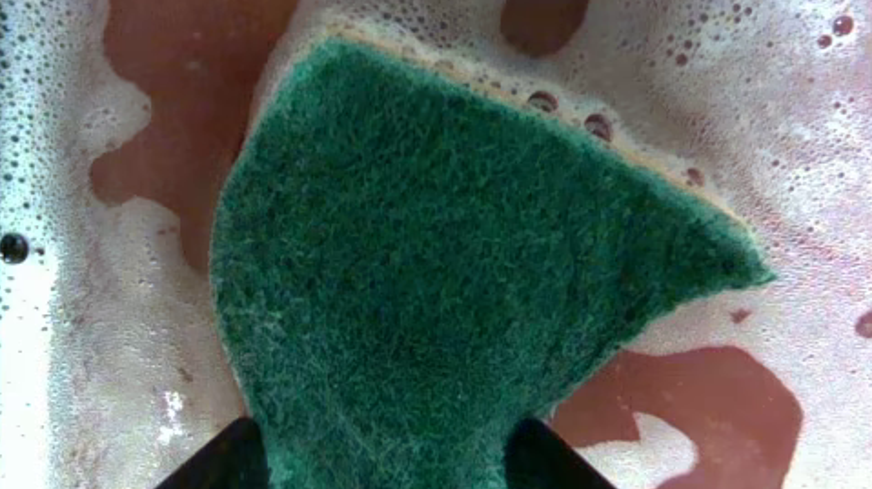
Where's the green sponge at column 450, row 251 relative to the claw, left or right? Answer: Right
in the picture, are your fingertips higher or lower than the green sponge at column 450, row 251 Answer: Lower
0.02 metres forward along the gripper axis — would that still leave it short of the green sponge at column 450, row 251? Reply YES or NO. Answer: NO
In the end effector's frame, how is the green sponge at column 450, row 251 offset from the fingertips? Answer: 0.010 metres to the right; 0.033 metres up; 0.008 metres forward
